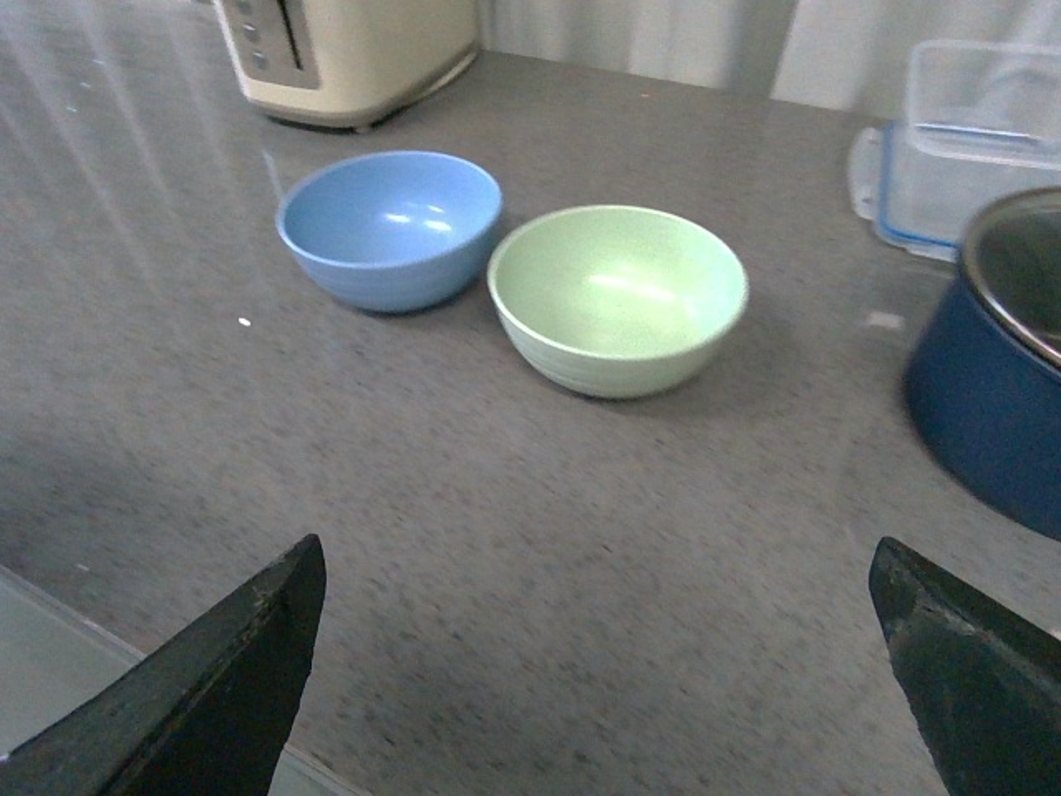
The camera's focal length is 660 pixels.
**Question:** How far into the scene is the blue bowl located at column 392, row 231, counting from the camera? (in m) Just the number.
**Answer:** 0.451

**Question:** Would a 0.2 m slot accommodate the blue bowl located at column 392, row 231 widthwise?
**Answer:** Yes.

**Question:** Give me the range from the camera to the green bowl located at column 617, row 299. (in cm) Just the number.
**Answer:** 40.0

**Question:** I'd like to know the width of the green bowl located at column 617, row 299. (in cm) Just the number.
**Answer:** 12.4

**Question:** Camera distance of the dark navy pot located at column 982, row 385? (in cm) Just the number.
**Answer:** 28.5

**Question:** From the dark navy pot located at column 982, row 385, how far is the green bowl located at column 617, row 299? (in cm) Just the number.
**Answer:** 19.3

